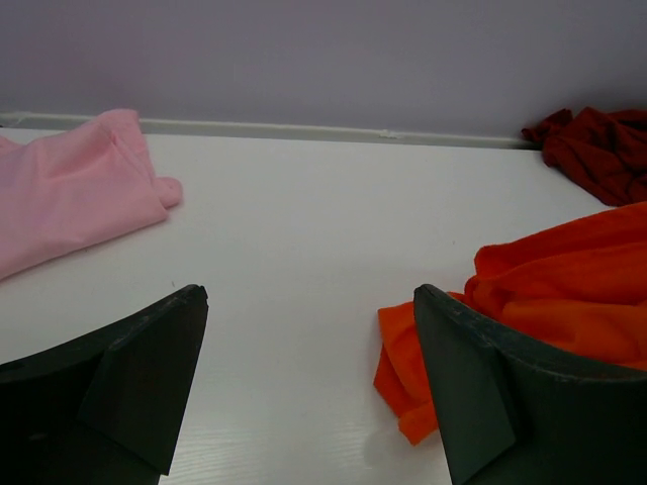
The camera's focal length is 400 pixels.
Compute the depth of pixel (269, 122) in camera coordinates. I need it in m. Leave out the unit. 0.616
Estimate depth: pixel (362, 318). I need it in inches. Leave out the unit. 17.8
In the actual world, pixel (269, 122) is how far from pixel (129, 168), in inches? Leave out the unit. 8.9
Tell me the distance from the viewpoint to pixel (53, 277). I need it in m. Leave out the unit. 0.419
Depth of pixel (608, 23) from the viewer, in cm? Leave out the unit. 54.0
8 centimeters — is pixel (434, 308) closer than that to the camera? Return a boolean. False
